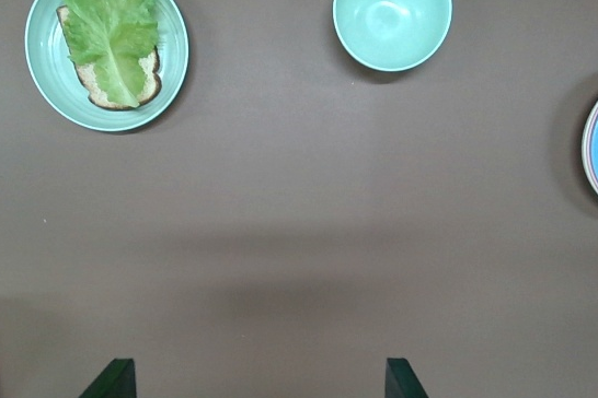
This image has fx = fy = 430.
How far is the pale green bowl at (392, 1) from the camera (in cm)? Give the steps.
Real size: about 13.5 cm
Edge pixels: (333, 9), (451, 9)
Size in pixels = 451 - 333 = 118 px
Depth = focal length * real size / size in pixels = 430 * 13.5 / 118 = 49.2 cm
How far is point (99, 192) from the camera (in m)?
0.565
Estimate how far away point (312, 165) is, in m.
0.555
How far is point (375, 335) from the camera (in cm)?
58.8
